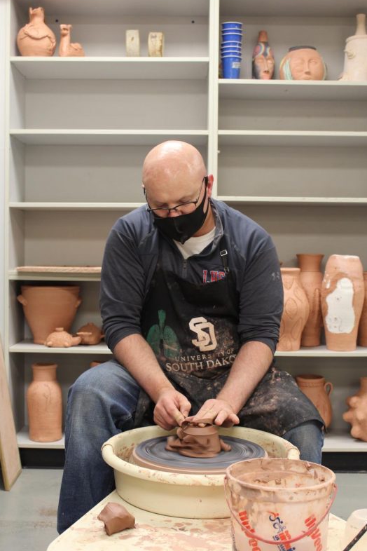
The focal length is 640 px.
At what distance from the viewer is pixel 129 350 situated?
2079 mm

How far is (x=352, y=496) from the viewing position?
3.09 metres

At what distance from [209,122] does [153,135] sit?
0.32 m

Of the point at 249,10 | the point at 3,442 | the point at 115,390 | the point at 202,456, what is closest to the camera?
the point at 202,456

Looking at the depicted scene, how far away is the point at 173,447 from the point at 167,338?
56cm

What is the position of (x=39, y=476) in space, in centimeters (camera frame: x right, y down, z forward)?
(-76, 106, 335)

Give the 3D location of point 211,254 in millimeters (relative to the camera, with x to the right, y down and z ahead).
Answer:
(95, -73, 2182)

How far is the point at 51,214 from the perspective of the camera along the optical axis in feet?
12.8

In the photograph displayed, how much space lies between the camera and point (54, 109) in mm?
3867

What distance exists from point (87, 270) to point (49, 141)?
893mm

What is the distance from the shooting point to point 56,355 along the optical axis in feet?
12.9

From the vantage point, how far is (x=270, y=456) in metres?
1.75

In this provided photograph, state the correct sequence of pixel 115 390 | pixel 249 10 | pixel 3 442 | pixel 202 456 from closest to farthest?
pixel 202 456, pixel 115 390, pixel 3 442, pixel 249 10

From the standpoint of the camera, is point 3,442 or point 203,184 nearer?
point 203,184

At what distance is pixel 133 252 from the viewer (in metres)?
2.20

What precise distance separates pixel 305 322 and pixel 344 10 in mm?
1830

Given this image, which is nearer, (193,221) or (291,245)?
(193,221)

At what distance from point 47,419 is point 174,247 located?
1750 mm

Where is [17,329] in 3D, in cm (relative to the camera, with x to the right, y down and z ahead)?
(-97, 32, 371)

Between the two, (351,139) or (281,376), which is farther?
(351,139)

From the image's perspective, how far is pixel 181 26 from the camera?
3.85 m

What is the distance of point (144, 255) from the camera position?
7.22 ft

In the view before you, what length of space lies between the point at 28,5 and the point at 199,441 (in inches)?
118
